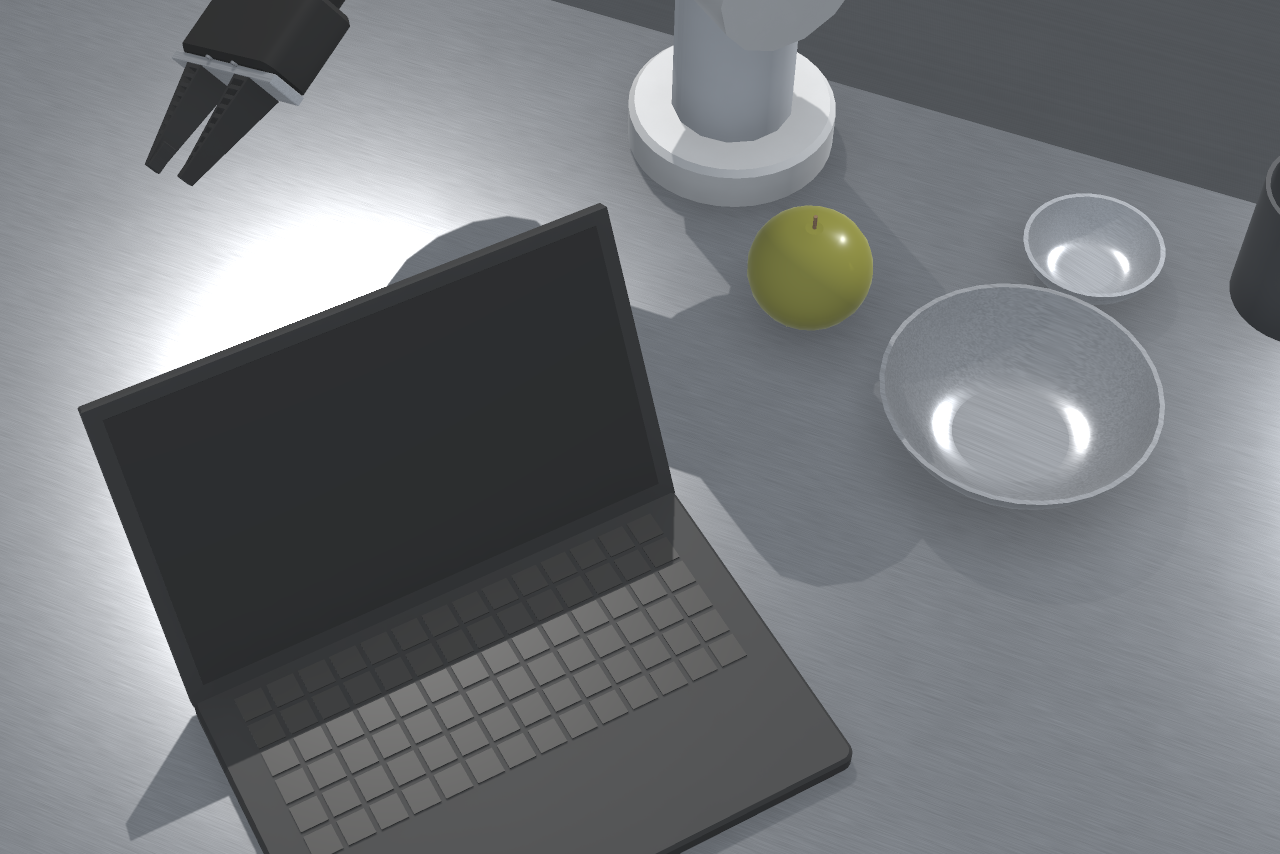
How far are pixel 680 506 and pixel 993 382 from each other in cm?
22.2

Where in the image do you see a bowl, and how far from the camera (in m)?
[1021, 396], 1.306 m

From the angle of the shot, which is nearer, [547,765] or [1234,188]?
[547,765]

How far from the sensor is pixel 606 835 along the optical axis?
3.639ft

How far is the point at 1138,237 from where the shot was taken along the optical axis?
1374mm

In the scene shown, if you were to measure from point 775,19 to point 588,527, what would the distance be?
0.34 metres

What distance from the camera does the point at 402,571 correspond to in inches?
46.60

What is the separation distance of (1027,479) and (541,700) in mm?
331

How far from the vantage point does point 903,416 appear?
1269mm

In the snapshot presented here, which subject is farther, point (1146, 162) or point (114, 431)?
point (1146, 162)

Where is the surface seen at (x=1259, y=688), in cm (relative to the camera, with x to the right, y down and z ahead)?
(35.0, 14.8, 118.4)

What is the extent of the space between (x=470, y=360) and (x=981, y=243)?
0.41 m

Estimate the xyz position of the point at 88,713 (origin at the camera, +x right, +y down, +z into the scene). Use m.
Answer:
(-0.306, 0.159, 1.164)

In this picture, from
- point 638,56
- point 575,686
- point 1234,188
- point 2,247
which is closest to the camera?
point 575,686

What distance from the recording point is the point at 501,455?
118.6 cm

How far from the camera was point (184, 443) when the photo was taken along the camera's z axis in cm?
109.9

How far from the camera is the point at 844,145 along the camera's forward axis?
1.45 m

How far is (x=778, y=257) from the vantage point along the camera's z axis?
1.29 m
